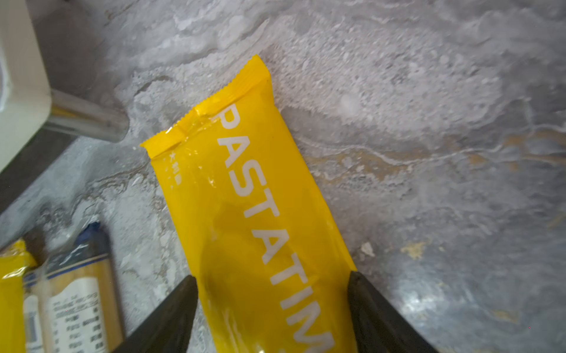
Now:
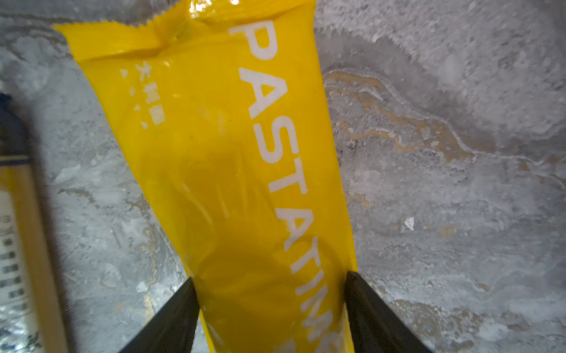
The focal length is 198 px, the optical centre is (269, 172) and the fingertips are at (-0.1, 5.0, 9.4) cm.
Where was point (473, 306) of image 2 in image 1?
[502, 344]
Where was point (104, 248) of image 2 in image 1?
[146, 309]
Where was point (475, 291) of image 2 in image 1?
[496, 322]
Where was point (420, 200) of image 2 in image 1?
[368, 223]
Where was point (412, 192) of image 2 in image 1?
[357, 218]
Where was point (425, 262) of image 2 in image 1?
[404, 290]
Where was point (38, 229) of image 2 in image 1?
[113, 300]
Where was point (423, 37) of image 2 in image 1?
[315, 94]
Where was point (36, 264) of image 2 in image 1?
[110, 324]
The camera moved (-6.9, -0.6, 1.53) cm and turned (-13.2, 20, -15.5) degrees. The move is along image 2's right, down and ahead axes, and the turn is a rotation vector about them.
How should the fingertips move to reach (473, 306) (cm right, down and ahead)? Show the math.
In image 1: (502, 344)
Lens distortion: small
Corrected for the turn = (502, 344) rotated by (13.2, -20, 15.5) degrees = (335, 279)
Parallax in x = 335 - 473 = -138 px
Pixels from centre = 335 - 269 = 66 px
Depth = (focal length * move right - pixels from centre * move ahead) / parallax = (198 * (-6.9) - 66 * 1.53) / (-138) = (-1366.2 - 100.98) / (-138) = -1467.18 / (-138) = 10.6 cm
Right of the camera: about 11.0 cm
Down from the camera: about 6.7 cm
Offset = (right, down, depth) - fingertips = (11.0, 6.7, 10.6) - (-0.1, 5.0, 9.4) = (11.1, 1.7, 1.2) cm
Between the fingers? no
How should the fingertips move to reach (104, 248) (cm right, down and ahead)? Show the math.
In image 1: (146, 309)
Lens distortion: small
Corrected for the turn = (146, 309) rotated by (13.2, -20, 15.5) degrees = (6, 232)
Parallax in x = 6 - 104 = -98 px
Pixels from centre = 6 - 269 = -263 px
Depth = (focal length * move right - pixels from centre * move ahead) / parallax = (198 * (-6.9) - (-263) * 1.53) / (-98) = (-1366.2 - (-402.39)) / (-98) = -963.81 / (-98) = 9.8 cm
Right of the camera: about -8.2 cm
Down from the camera: about 3.6 cm
Offset = (right, down, depth) - fingertips = (-8.2, 3.6, 9.8) - (-0.1, 5.0, 9.4) = (-8.1, -1.4, 0.4) cm
Between the fingers? no
